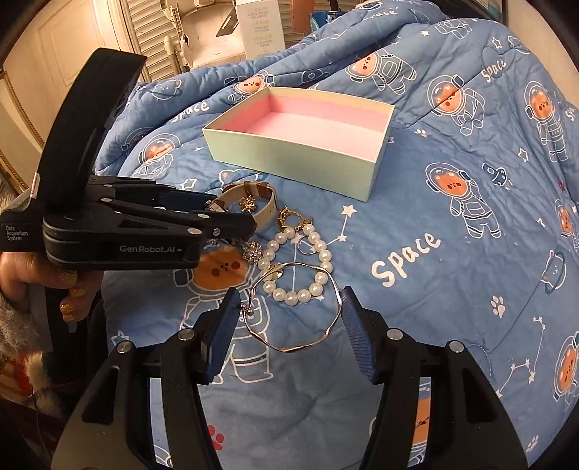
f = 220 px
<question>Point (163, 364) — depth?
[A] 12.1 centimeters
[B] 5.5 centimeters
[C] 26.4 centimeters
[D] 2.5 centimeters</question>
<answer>[B] 5.5 centimeters</answer>
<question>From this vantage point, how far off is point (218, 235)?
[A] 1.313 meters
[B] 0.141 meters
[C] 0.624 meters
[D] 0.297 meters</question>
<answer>[B] 0.141 meters</answer>
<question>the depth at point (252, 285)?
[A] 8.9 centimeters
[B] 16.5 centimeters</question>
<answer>[B] 16.5 centimeters</answer>
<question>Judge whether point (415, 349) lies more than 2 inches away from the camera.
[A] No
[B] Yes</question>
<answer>[B] Yes</answer>
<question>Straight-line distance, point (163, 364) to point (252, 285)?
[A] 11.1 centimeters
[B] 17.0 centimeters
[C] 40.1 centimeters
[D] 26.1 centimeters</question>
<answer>[A] 11.1 centimeters</answer>
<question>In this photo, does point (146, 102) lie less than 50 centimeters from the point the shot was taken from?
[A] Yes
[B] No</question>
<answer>[A] Yes</answer>
